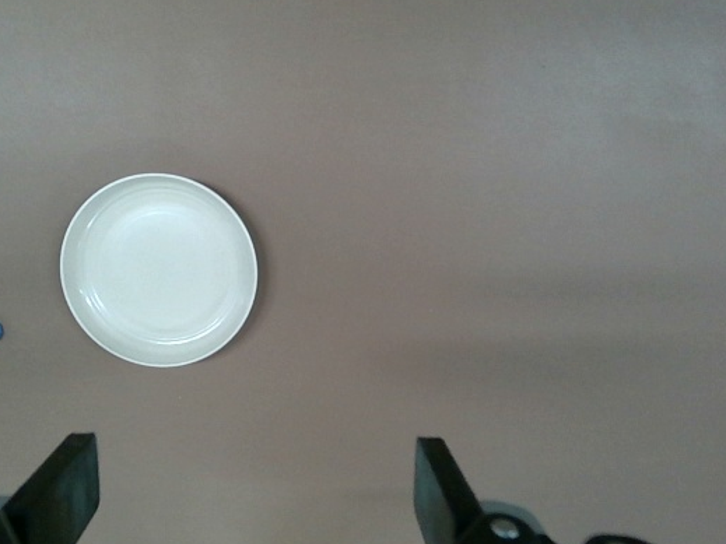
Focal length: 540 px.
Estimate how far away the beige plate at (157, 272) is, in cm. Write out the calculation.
True span ≈ 20.0 cm
Edges: (59, 270), (258, 270)
Span in pixels = 258 - 59 = 199 px
Distance = focal length * true span / span in pixels = 540 * 20.0 / 199 = 54.3 cm
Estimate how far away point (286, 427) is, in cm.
59.5
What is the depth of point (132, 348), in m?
0.569
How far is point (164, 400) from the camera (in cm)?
59.4
